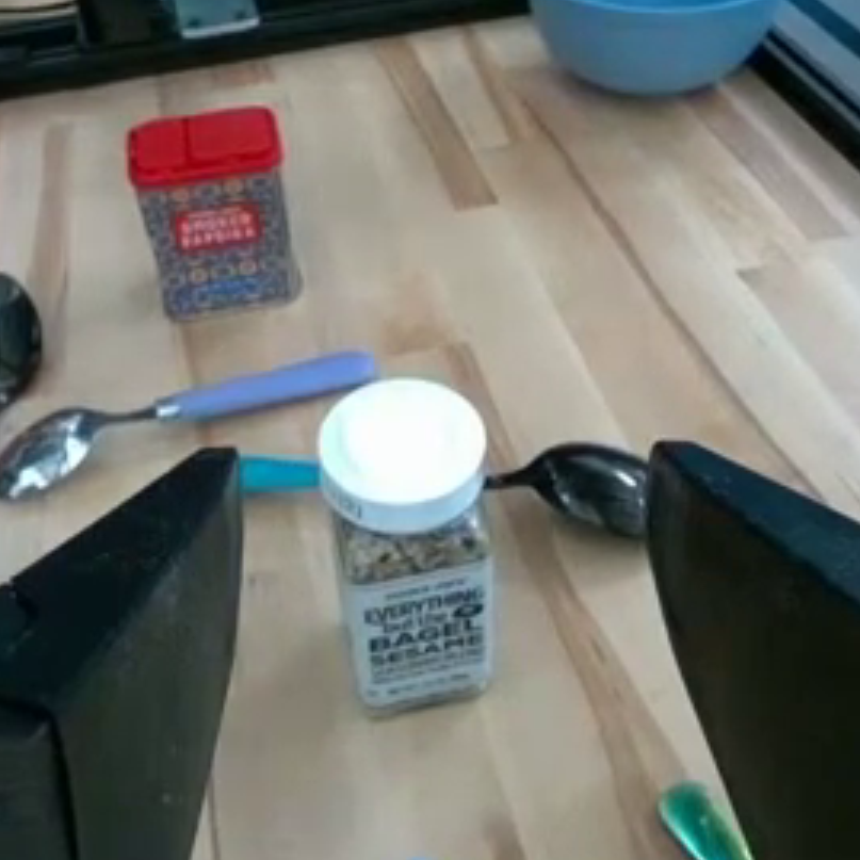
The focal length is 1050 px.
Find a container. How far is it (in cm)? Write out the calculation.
Pixel: (199, 158)
Edges: (199, 117), (226, 310)
Span in the image = √((226 − 199)² + (310 − 117)²) = 195 px
Physical span ≈ 8.9 cm
Depth = focal length × physical span ÷ span in the image = 1050 × 8.9 ÷ 195 = 47.9 cm
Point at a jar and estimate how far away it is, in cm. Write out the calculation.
Pixel: (398, 439)
Edges: (336, 550), (489, 537)
Span in the image = √((489 − 336)² + (550 − 537)²) = 154 px
Physical span ≈ 4.1 cm
Depth = focal length × physical span ÷ span in the image = 1050 × 4.1 ÷ 154 = 28.0 cm
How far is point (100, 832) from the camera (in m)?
0.066
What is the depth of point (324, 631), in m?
0.358
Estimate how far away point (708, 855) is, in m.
0.290
